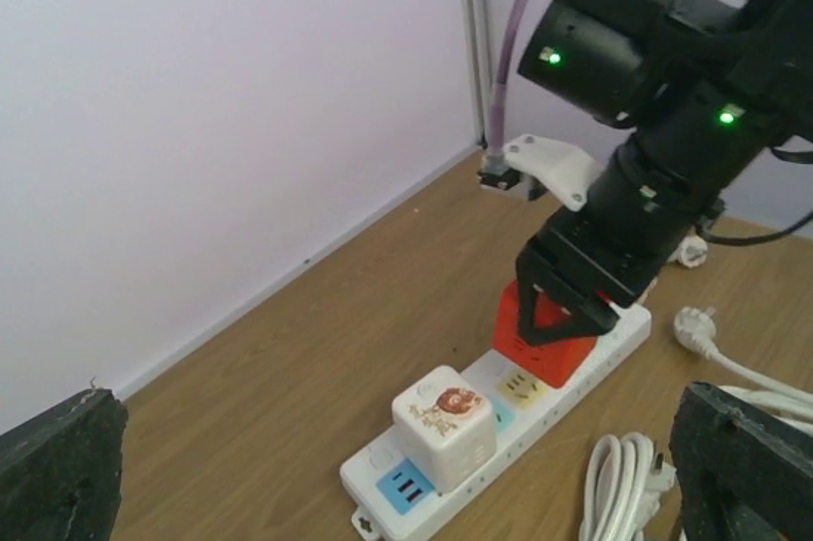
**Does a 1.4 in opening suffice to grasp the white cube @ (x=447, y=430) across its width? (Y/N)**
N

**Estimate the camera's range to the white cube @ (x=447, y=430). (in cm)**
Around 39.0 cm

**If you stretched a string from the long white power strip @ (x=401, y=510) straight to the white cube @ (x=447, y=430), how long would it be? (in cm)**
Around 7.4 cm

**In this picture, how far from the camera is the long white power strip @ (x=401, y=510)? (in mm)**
Around 410 mm

